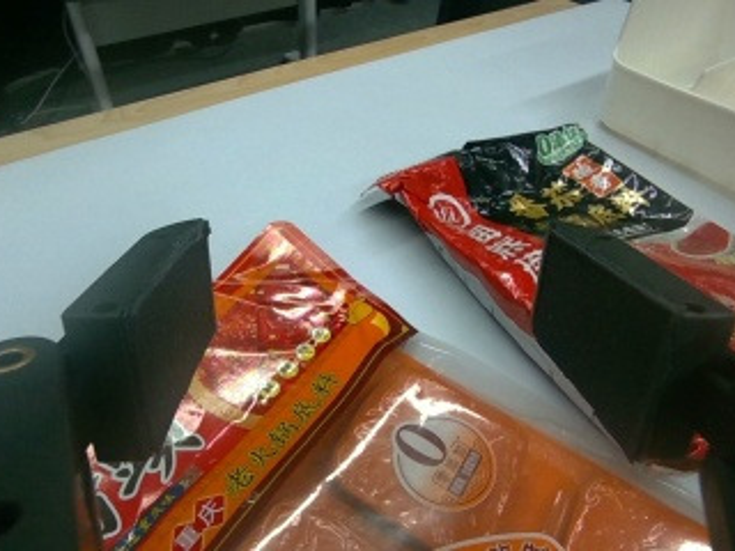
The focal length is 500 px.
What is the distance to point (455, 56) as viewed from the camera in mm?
474

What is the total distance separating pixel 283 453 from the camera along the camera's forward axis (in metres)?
0.177

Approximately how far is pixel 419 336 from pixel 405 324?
0.010 metres

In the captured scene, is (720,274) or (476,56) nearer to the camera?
(720,274)

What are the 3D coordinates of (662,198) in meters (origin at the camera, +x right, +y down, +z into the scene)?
(0.164, -0.043, 0.284)

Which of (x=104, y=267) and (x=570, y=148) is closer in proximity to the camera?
(x=104, y=267)

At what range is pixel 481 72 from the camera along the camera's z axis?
0.451 meters

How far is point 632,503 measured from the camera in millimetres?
172

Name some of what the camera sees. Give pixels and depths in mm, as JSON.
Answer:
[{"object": "red sauce packet", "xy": [260, 379], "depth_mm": 202}]

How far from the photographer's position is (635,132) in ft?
1.186

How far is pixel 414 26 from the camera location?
229.4 cm

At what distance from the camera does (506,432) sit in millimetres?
186

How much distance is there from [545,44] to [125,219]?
17.25 inches

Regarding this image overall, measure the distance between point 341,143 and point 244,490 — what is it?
0.821 feet

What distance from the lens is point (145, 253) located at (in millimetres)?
86

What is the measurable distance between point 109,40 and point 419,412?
1.698 metres

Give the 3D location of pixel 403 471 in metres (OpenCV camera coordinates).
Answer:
(0.012, 0.067, 0.171)

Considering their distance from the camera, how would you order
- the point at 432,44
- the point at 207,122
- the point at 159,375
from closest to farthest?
the point at 159,375
the point at 207,122
the point at 432,44
